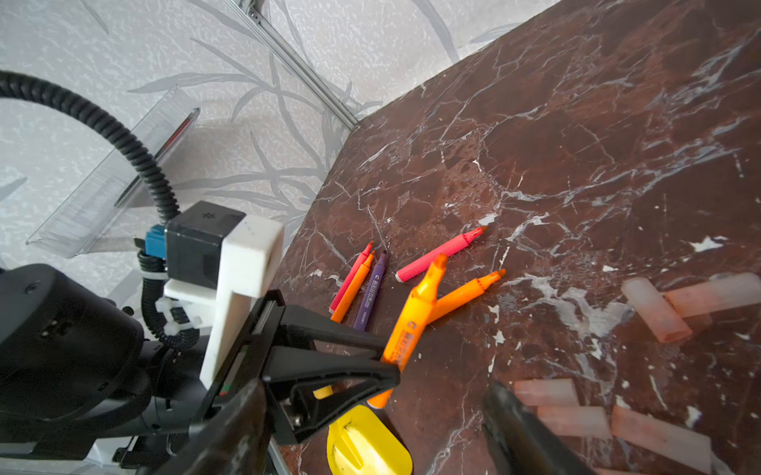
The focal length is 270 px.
> A speaker who always confuses left and right asks for 'the right one' of the orange pen located at column 421, row 301 and the pale pink cap located at column 680, row 444 in this picture. Which do they actually want, the pale pink cap located at column 680, row 444 or the orange pen located at column 421, row 301?
the orange pen
> If rows were numbered upward starting from the bottom edge, which of the orange pen located at column 421, row 301 or the translucent pinkish pen cap located at column 535, row 391 would be in a lower-numbered row?
the translucent pinkish pen cap
> Would light from a torch held at the pink pen located at column 453, row 246 have to travel left or right across the picture to reach the pale pink cap located at column 680, row 444?
right
> If a portrait-mode effect kept the foreground crisp and blurred the background, which of the pink pen located at column 453, row 246 or the pale pink cap located at column 680, row 444 would end up blurrier?
the pink pen
> If both were the same real size, which would look bigger in the photo: the orange pen located at column 421, row 301 or the pink pen located at column 453, row 246?
the orange pen
> Sweeping upward from the bottom border of the picture, would the pale pink cap located at column 680, row 444 be reached after the pink pen located at column 453, row 246?
no
